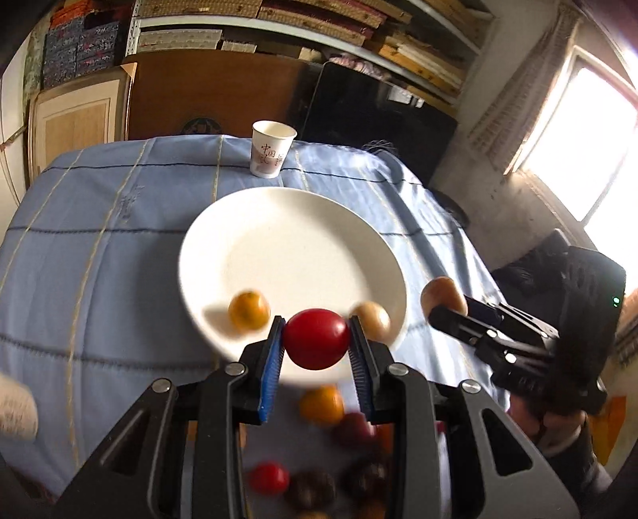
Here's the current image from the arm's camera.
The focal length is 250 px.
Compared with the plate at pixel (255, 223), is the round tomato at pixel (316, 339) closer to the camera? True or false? True.
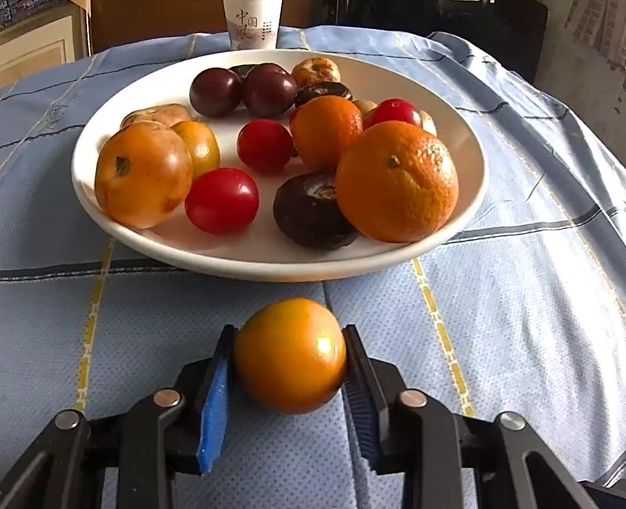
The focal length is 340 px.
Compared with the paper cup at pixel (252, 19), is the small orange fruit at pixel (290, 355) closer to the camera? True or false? True.
